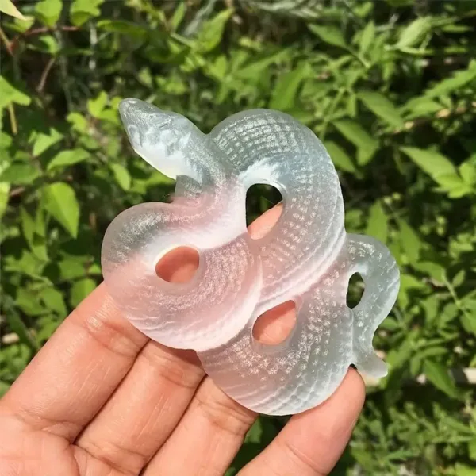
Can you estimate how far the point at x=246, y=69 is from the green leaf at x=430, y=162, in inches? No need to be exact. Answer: Roughly 5 in.
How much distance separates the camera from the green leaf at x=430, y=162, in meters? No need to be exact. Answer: Roughly 0.60 m.
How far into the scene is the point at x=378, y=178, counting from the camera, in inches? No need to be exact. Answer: Roughly 28 in.
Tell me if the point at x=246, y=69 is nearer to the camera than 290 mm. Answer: No.
